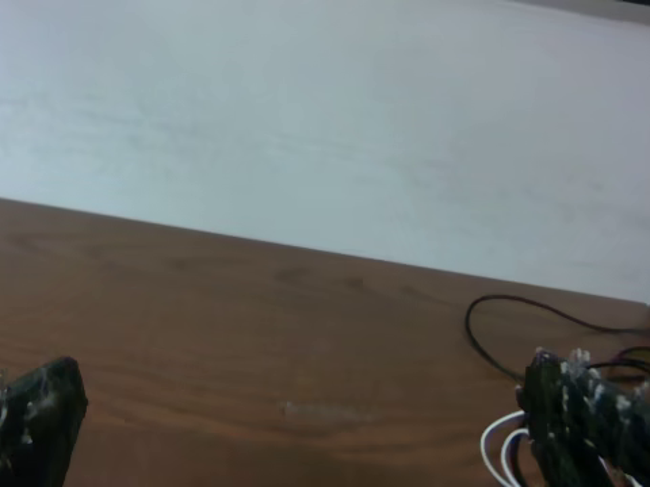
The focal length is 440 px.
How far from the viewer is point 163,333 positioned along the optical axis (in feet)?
1.389

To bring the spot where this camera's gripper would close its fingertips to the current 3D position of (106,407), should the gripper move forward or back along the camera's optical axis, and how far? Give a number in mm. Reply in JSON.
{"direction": "forward", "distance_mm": 238}

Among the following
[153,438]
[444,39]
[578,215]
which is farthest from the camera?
[578,215]

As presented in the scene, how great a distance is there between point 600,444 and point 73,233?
0.619 metres

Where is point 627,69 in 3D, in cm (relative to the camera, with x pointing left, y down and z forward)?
(-37.1, -21.4, 56.3)

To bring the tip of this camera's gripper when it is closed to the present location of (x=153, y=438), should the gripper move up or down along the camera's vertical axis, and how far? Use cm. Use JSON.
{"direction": "down", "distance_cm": 11.1}

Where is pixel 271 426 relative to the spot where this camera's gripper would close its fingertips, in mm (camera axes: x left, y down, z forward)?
(36, 113, 256)

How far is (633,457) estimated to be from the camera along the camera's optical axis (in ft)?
0.225

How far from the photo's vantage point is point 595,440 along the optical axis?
77 mm

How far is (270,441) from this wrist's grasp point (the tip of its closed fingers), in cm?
27.4

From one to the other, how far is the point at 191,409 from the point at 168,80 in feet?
1.345

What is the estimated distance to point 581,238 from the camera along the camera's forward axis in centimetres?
65.8

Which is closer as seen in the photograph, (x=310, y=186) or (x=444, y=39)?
(x=444, y=39)

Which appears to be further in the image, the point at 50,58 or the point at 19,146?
the point at 19,146

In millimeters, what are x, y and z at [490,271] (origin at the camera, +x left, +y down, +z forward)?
(-247, 42, 677)

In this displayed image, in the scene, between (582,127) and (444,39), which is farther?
(582,127)

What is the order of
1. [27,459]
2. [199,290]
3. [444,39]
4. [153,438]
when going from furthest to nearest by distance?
[444,39] > [199,290] > [153,438] > [27,459]

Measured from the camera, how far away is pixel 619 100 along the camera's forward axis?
1.895 feet

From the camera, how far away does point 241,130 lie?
57.9cm

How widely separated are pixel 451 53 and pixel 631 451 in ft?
1.832

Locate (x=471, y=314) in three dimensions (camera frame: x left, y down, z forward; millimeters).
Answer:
(-185, 90, 570)

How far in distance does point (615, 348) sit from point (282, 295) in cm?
41.4

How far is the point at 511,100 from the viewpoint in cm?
57.3

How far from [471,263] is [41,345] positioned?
0.561 metres

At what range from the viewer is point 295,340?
456mm

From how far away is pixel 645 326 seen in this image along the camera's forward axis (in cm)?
62.9

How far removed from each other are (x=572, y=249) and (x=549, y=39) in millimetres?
296
